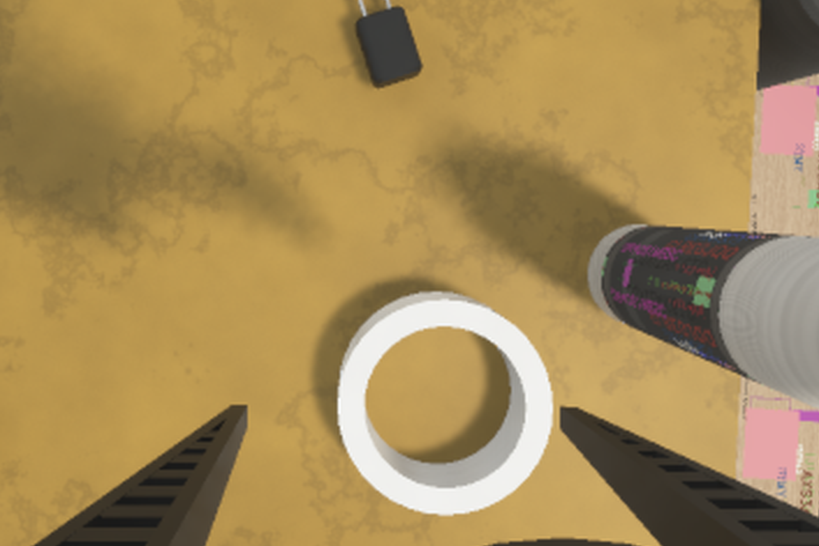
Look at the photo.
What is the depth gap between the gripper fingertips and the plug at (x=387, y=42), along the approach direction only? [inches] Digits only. 4.3
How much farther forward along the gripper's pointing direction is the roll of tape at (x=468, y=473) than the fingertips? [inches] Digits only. 4.5
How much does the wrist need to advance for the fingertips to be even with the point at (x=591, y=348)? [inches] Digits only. 5.0
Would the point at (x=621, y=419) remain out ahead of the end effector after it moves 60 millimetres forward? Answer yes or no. yes
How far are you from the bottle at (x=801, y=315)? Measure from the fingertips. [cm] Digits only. 11.5
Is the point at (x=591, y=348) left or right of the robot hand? right
